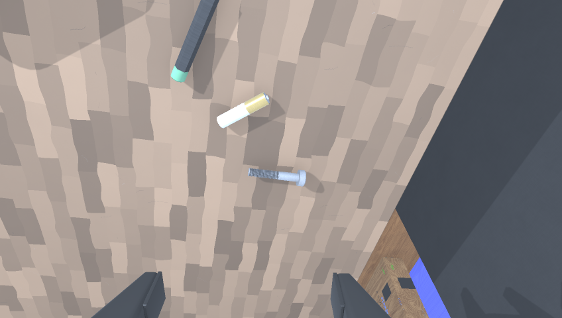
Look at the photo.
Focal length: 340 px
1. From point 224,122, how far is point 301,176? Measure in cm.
around 9 cm
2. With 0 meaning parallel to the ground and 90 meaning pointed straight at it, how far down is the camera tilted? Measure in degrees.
around 54°
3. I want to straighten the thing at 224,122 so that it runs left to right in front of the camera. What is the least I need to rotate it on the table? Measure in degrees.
around 28°
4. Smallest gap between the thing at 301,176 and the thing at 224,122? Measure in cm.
around 5 cm
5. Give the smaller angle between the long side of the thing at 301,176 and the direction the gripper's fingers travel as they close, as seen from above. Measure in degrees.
around 11°
